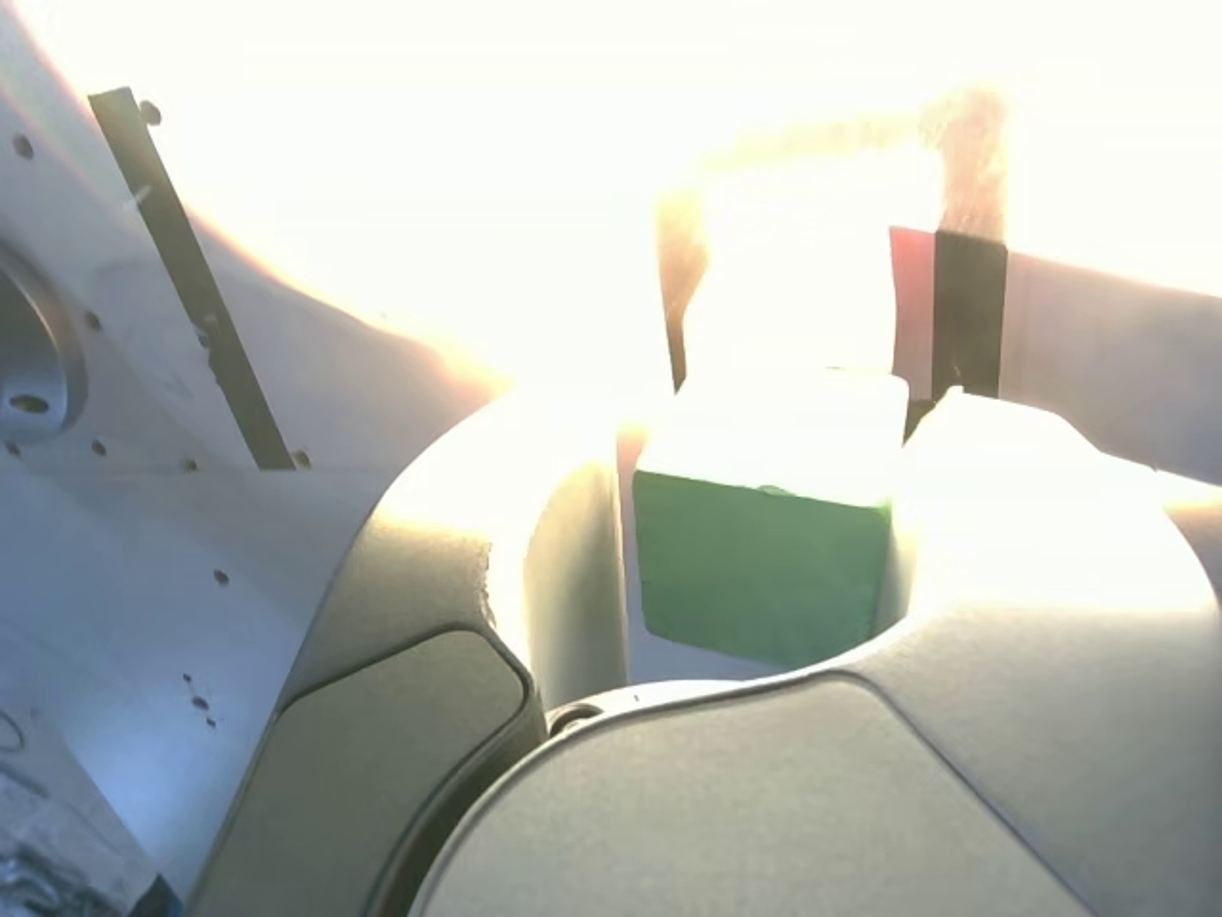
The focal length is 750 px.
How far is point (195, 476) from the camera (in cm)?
33.8
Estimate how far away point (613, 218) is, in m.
0.225
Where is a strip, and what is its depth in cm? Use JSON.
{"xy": [117, 109], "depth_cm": 25.5}
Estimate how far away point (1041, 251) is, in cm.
19.7
